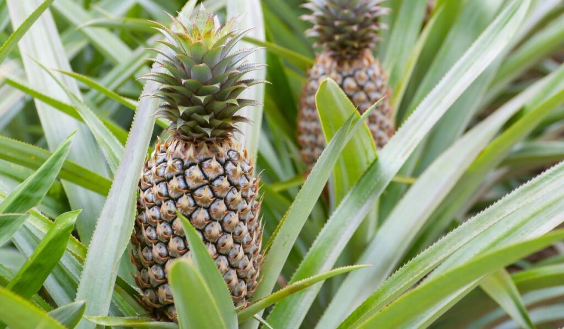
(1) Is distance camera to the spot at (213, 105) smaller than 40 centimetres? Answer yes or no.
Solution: no
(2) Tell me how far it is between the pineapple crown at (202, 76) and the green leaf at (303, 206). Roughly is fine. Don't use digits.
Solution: sixteen centimetres
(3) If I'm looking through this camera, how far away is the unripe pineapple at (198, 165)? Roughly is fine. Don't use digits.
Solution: eighty-one centimetres
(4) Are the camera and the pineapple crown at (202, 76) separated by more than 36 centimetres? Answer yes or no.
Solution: yes
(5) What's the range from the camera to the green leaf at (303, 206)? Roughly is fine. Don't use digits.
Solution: eighty-four centimetres
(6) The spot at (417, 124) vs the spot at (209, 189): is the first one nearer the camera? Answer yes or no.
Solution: no
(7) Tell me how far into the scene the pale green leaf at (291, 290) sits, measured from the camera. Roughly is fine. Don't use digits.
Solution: seventy-seven centimetres
